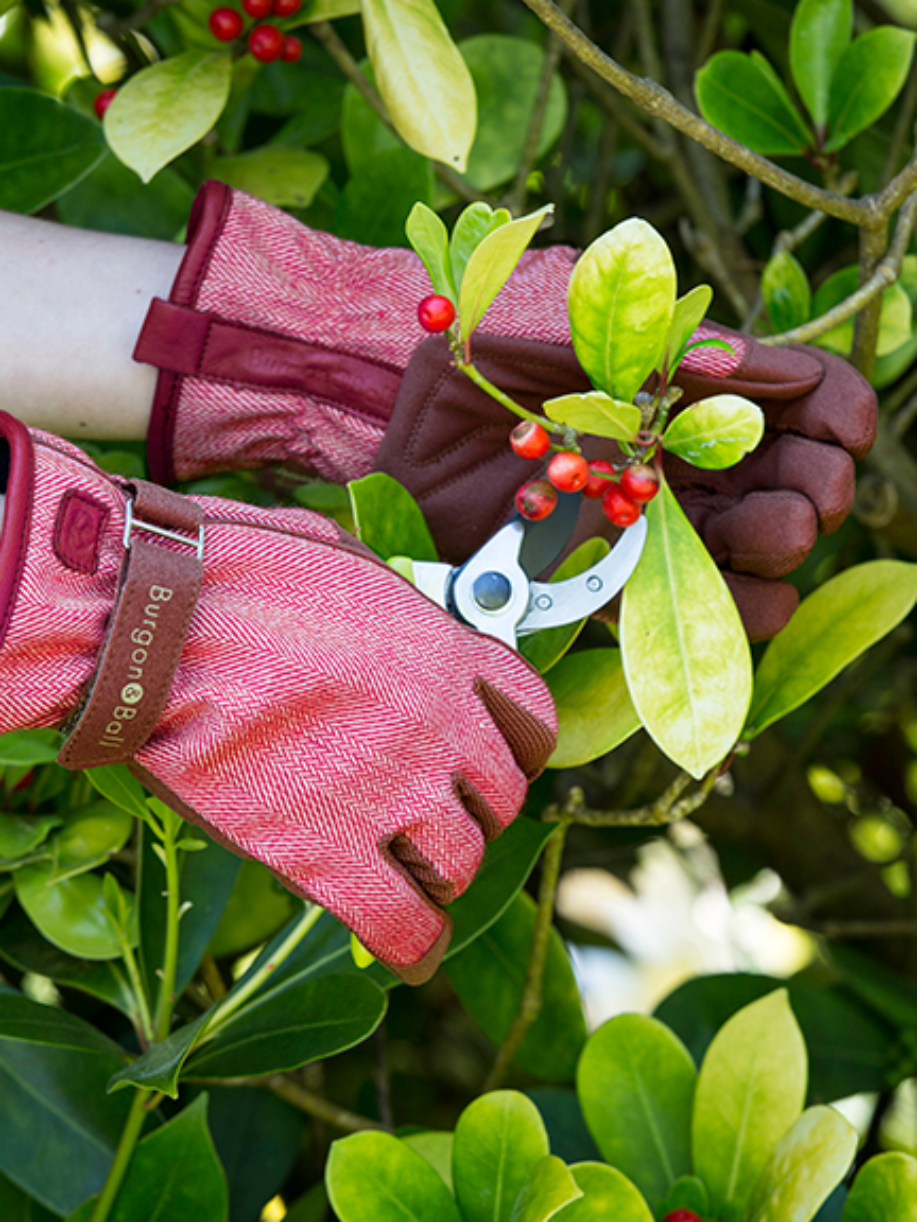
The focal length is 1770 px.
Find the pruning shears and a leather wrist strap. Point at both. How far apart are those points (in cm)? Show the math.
Pruning shears: at (518, 569), depth: about 53.8 cm
Leather wrist strap: at (141, 629), depth: about 48.4 cm
Offset across the image: about 10.6 cm
Depth offset = 53.8 - 48.4 = 5.4 cm
Distance = sqrt(offset across the image^2 + depth offset^2) = sqrt(10.6^2 + 5.4^2) = 11.9 cm
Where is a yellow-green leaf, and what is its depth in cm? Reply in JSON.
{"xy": [684, 643], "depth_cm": 49.3}
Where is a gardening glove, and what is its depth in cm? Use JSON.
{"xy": [442, 438], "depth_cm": 56.7}
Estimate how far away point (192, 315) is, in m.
0.571
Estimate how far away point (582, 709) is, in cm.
56.4
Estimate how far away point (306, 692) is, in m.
0.504
